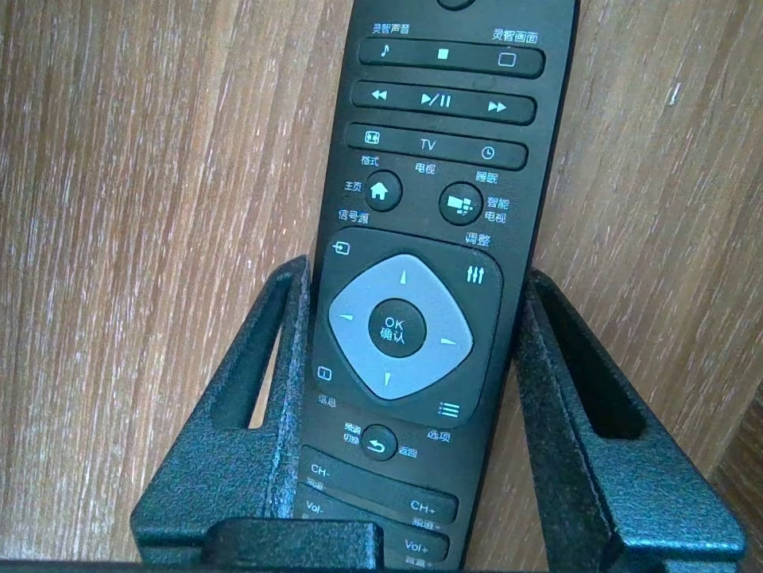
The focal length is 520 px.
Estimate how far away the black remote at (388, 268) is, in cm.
11.8
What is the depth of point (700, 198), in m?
0.120
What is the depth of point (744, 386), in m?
0.126
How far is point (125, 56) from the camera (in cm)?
13.6
